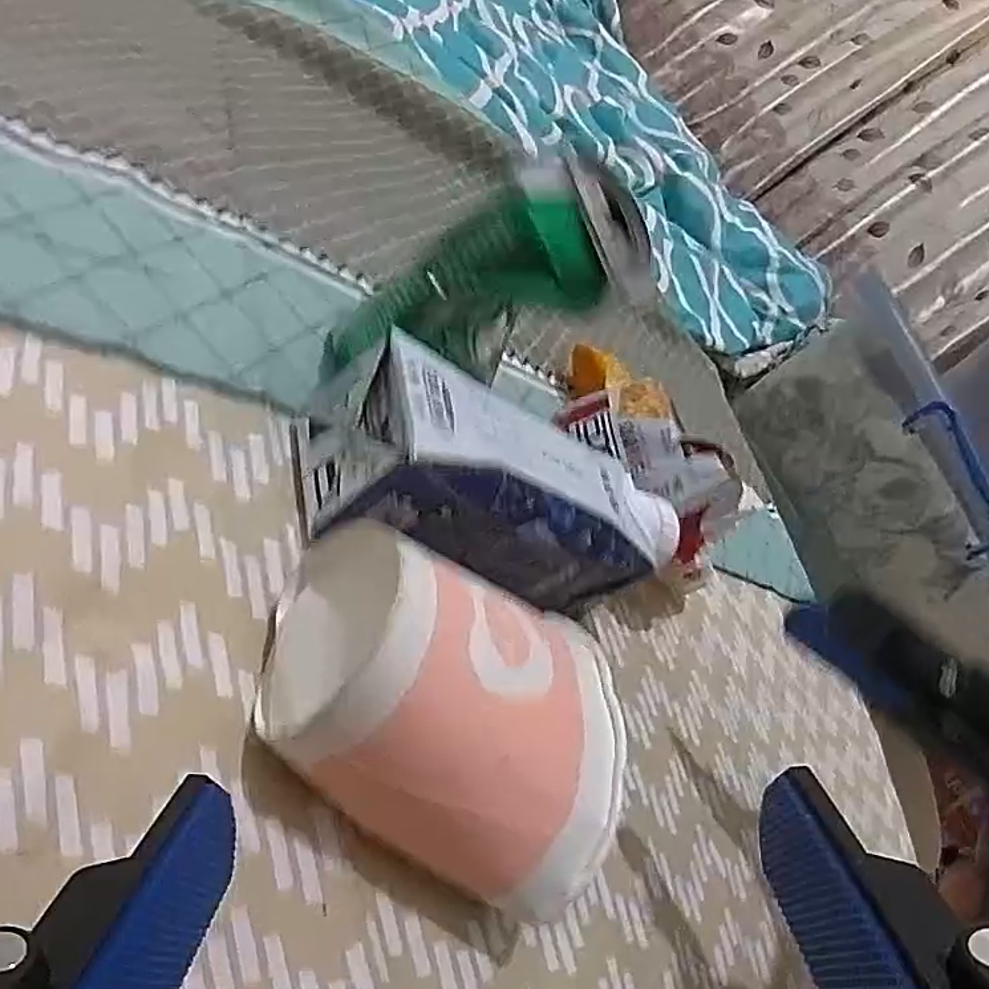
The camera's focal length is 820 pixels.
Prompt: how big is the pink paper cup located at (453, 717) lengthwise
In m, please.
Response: 0.093

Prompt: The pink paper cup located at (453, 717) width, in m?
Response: 0.065

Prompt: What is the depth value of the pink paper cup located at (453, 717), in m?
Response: 0.170

